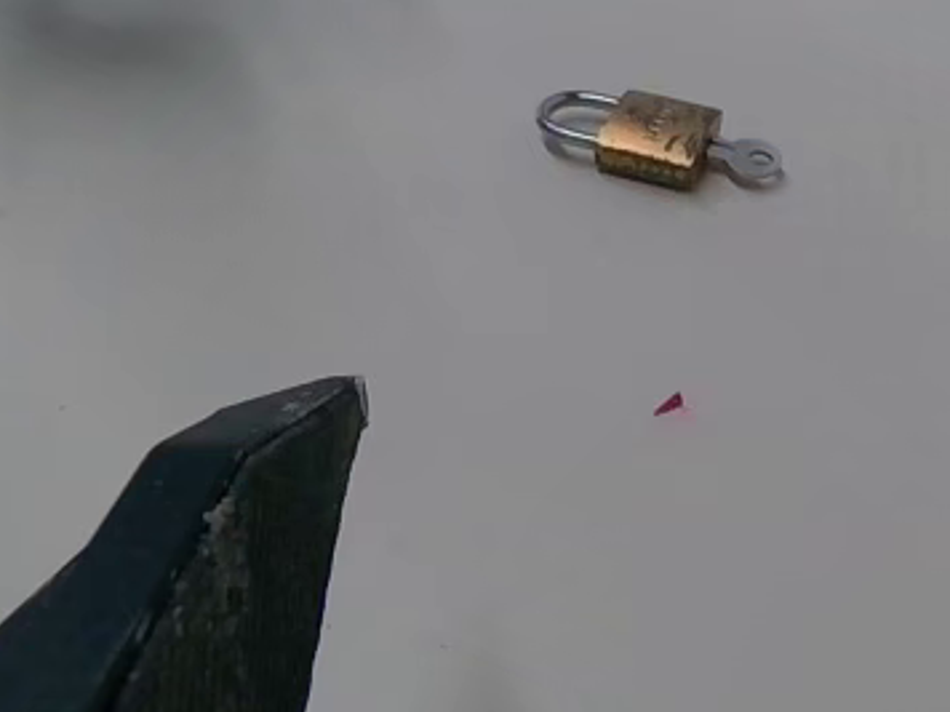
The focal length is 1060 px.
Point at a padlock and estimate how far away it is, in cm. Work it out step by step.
Position in the image: (652, 137)
Endpoints: (540, 114), (780, 166)
Span in pixels = √((780 − 540)² + (166 − 114)²) = 246 px
True span ≈ 5.9 cm
Depth = focal length × true span / span in pixels = 1060 × 5.9 / 246 = 25.4 cm
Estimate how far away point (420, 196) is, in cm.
23.3
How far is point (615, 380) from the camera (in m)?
0.197
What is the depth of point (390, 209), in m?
0.230
